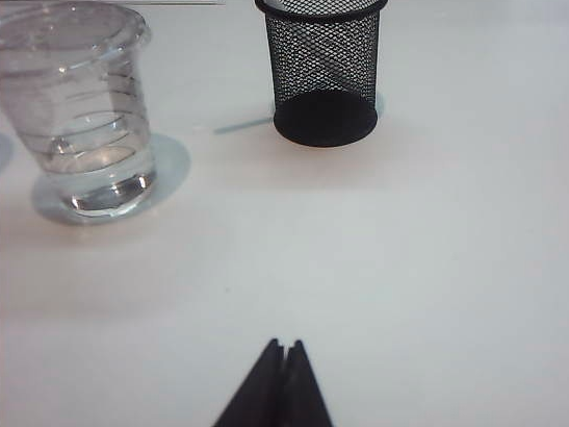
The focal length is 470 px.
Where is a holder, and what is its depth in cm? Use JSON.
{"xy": [324, 52], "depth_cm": 32.5}
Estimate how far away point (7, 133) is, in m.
0.372
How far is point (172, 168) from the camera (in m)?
0.337
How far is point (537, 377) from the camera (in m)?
0.213
